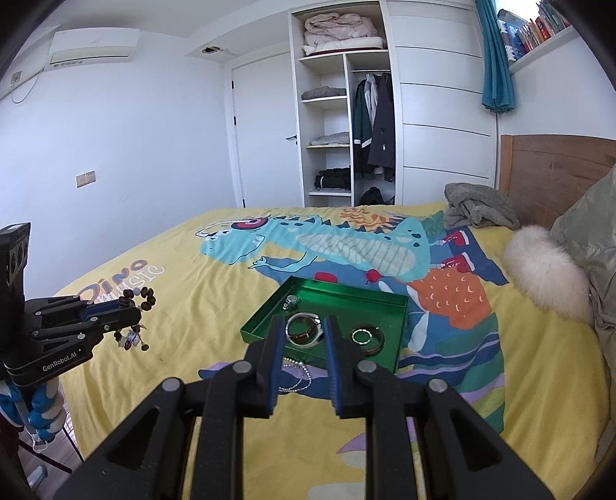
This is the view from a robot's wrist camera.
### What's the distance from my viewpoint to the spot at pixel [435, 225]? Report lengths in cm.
In camera coordinates, the spot at pixel [435, 225] has a depth of 88.6 cm.

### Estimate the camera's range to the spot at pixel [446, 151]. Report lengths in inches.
In this image, the depth of the spot at pixel [446, 151] is roughly 48.6 in.

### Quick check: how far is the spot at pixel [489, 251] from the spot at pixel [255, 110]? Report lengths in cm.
The real-world distance between the spot at pixel [489, 251] and the spot at pixel [255, 110] is approximately 251.6 cm.

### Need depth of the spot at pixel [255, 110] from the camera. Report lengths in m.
The spot at pixel [255, 110] appears at a camera distance of 2.165 m.

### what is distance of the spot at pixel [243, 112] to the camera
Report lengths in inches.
The range from the camera to the spot at pixel [243, 112] is 87.6 in.

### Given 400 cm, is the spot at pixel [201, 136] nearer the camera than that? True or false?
True

